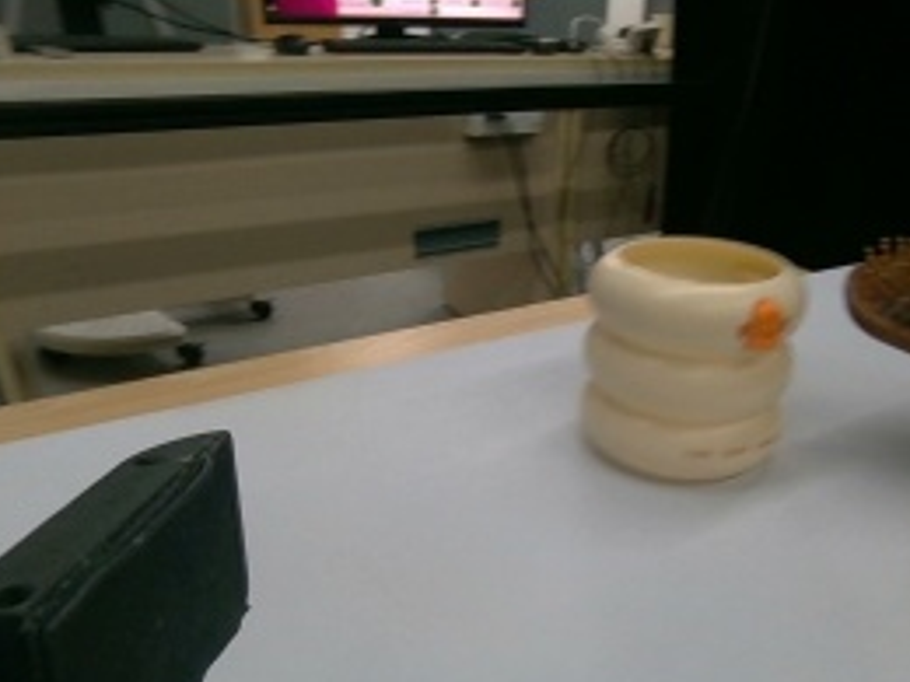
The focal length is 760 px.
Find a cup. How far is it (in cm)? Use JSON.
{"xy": [698, 295], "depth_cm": 32.4}
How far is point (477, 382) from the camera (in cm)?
46.6
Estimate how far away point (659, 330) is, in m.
0.333
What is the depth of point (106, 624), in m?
0.067
